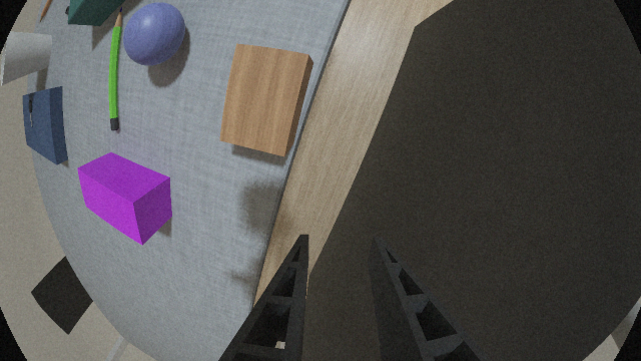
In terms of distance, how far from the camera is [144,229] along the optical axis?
4.43 inches

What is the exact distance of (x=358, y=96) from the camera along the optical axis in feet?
3.191

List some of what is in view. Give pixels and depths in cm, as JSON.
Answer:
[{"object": "pencil", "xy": [114, 73], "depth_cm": 9.8}, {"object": "ball", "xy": [153, 33], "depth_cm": 6.7}, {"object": "block", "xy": [264, 97], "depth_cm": 8.8}]

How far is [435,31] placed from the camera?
1.849 ft

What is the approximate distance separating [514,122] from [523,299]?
24.5 cm

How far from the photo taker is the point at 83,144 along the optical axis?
128 millimetres

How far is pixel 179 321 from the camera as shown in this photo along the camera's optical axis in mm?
239

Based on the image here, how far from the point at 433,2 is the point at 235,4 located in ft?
3.999

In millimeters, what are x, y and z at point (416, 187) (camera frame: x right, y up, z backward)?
(233, -16, -487)

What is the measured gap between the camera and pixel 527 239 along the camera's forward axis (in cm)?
16.2

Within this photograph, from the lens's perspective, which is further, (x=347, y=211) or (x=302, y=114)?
(x=347, y=211)

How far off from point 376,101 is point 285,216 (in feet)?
2.673

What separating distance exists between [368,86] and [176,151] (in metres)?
0.986

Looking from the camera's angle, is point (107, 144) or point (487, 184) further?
point (487, 184)

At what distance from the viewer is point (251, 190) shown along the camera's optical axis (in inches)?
5.32

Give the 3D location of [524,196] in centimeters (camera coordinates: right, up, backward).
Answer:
(25.9, -2.0, -18.4)

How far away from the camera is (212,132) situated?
12.1 cm

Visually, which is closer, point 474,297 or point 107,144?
point 107,144
